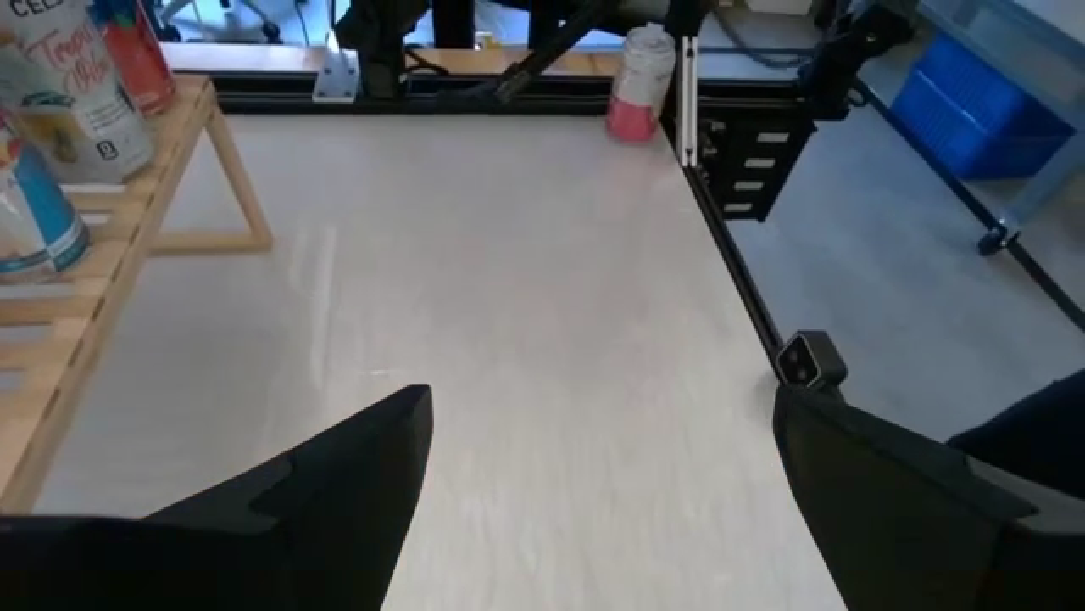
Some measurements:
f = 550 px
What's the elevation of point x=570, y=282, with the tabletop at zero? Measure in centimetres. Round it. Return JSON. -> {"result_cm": 0}
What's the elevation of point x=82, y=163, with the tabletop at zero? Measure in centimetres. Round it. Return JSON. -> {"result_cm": 19}
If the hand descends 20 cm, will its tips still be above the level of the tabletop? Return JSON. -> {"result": true}
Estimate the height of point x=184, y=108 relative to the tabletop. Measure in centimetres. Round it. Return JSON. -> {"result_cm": 17}
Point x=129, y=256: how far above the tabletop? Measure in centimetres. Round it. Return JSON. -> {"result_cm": 17}
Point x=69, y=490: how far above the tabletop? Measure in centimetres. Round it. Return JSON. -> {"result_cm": 0}
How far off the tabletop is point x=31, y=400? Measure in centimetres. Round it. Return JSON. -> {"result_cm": 17}
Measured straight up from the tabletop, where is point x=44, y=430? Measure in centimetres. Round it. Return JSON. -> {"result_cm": 17}
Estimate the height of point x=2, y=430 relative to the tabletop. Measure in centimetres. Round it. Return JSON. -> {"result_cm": 17}
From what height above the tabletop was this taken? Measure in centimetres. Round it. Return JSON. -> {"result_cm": 40}
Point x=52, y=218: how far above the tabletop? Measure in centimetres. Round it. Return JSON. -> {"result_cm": 20}
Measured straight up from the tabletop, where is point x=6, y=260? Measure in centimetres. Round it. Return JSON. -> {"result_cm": 19}
